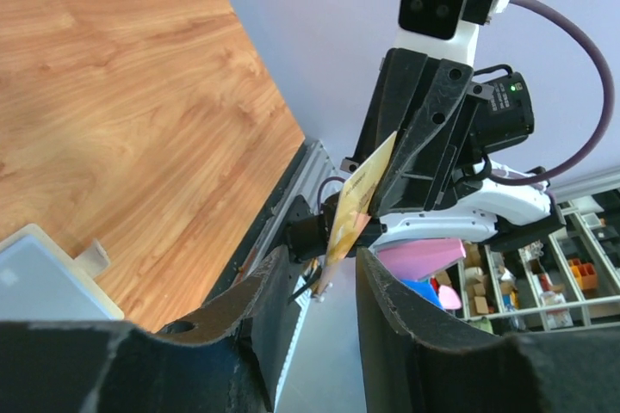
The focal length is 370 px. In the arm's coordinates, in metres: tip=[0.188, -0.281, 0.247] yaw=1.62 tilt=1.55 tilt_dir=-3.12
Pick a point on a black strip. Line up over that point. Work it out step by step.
Black strip: at (231, 271)
Going straight down, the gripper lands at: (28, 347)
Offset right in the image ≈ 0.175 m
Offset up in the image ≈ 0.139 m
Image right, in the arm's axes = (cos(yaw), sin(yaw)) = (cos(1.62), sin(1.62)) = (-0.049, 0.999)
Image up, in the arm's axes = (-sin(yaw), cos(yaw)) = (-0.999, -0.049)
Move = offset right × image right + offset up × image up = 0.175 × (-0.049, 0.999) + 0.139 × (-0.999, -0.049) = (-0.147, 0.168) m
New position = tip + move = (0.188, -0.281) + (-0.147, 0.168) = (0.041, -0.113) m
Length of the move = √((-0.147)² + 0.168²) = 0.223 m
Lined up before the move (within 0.02 m)? 0.223 ≥ 0.02, so no
